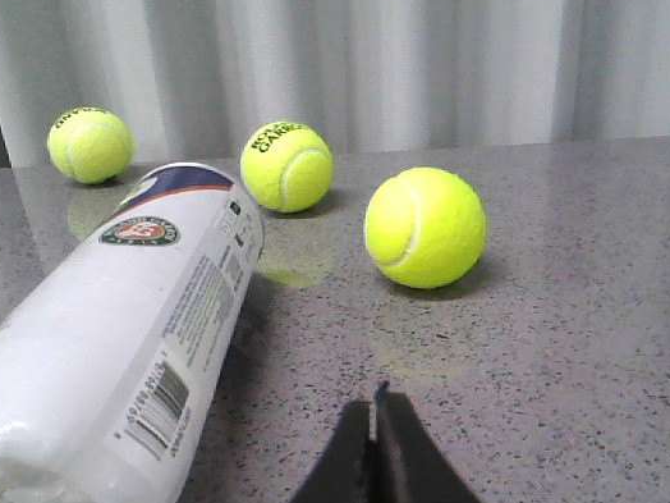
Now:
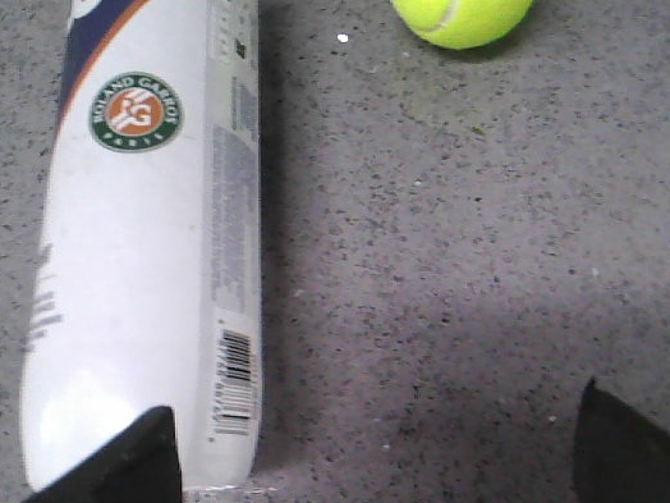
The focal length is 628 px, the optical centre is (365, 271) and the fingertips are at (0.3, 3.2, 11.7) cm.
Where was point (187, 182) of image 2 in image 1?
[168, 268]
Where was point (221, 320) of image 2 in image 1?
[165, 353]
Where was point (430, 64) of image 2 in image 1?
[400, 302]
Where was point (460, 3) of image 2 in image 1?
[421, 229]
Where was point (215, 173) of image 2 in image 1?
[194, 275]
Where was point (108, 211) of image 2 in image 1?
[92, 269]
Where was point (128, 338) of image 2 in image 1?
[68, 329]
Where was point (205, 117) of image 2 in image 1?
[197, 247]
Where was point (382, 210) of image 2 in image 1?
[350, 384]
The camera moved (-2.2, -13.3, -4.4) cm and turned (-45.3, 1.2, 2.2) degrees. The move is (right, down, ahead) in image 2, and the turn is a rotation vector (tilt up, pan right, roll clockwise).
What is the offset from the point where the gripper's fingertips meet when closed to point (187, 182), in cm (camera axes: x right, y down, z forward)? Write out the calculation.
Match in image 1: (168, 268)
Lens distortion: small
Corrected for the turn = (168, 268) rotated by (45.3, -1.2, -2.2) degrees = (53, -359)
Shift in y = -359 − 182 = -541 px
Pixels from centre = -359 − 271 = -630 px
Depth = (focal length × move down − pixels from centre × move ahead) ÷ shift = (628 × (-13.3) − (-630) × (-4.4)) ÷ (-541) = (-8352.4 − 2772) ÷ (-541) = -11124.4 ÷ (-541) = 20.6 cm
Right of the camera = (x − centre x) × depth ÷ focal length = (187 − 365) × 20.6 ÷ 628 = -5.8 cm
Down from the camera = (y − centre y) × depth ÷ focal length = (182 − 271) × 20.6 ÷ 628 = -2.9 cm
From the fingertips = (right, down, depth) − fingertips = (-5.8, -2.9, 20.6) − (0.3, 3.2, 11.7) = (-6.1, -6.1, 8.9) cm
Between the fingers? no
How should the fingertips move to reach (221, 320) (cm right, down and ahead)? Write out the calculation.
Match in image 1: (165, 353)
Lens distortion: small
Corrected for the turn = (165, 353) rotated by (45.3, -1.2, -2.2) degrees = (90, -207)
Shift in y = -207 − 320 = -527 px
Pixels from centre = -207 − 271 = -478 px
Depth = (focal length × move down − pixels from centre × move ahead) ÷ shift = (628 × (-13.3) − (-478) × (-4.4)) ÷ (-527) = (-8352.4 − 2103.2) ÷ (-527) = -10455.6 ÷ (-527) = 19.8 cm
Right of the camera = (x − centre x) × depth ÷ focal length = (221 − 365) × 19.8 ÷ 628 = -4.5 cm
Down from the camera = (y − centre y) × depth ÷ focal length = (320 − 271) × 19.8 ÷ 628 = 1.5 cm
From the fingertips = (right, down, depth) − fingertips = (-4.5, 1.5, 19.8) − (0.3, 3.2, 11.7) = (-4.8, -1.7, 8.1) cm
Between the fingers? no
